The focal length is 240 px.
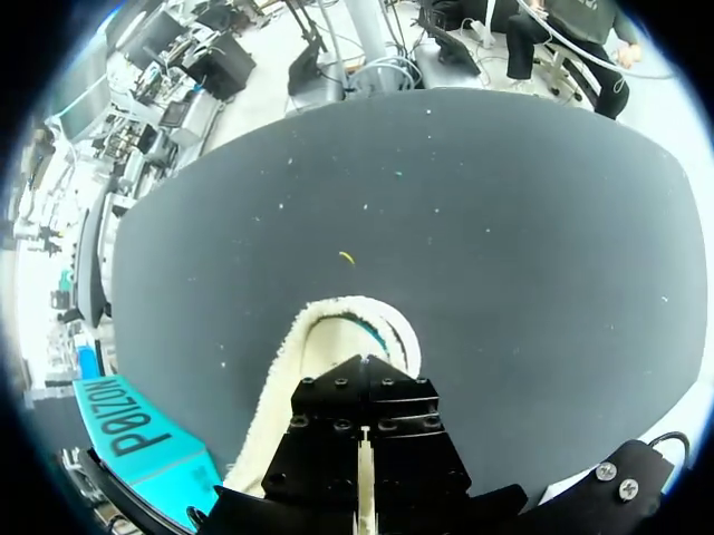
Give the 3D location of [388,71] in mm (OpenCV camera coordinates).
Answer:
(96, -780, 655)

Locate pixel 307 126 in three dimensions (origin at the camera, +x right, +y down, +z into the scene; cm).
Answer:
(-5.2, -13.6, 18.2)

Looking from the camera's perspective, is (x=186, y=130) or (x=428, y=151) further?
(x=186, y=130)

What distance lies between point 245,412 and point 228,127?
1.835m

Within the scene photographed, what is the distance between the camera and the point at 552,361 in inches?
4.56

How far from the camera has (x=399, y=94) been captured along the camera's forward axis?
0.163m

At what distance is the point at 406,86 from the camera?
70.3 centimetres

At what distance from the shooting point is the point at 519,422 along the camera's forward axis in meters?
0.116

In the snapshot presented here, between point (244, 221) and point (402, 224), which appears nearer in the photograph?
point (402, 224)

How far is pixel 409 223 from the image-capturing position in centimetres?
15.1

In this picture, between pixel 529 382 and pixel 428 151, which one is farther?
pixel 428 151

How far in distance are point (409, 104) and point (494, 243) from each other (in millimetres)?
135

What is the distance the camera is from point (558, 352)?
11.5 cm

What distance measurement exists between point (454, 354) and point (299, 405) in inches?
4.11

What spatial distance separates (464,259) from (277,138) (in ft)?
0.647

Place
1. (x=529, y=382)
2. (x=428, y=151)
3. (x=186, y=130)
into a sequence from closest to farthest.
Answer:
(x=529, y=382) < (x=428, y=151) < (x=186, y=130)

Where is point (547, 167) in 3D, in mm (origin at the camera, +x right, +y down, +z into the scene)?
(141, -82, 127)

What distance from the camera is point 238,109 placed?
1.265m

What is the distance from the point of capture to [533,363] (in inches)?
4.73

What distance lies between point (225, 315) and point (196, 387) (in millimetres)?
108

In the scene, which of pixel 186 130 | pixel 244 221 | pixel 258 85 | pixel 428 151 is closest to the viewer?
pixel 428 151

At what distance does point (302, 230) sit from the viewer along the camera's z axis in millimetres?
170

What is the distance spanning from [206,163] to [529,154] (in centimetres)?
33.5
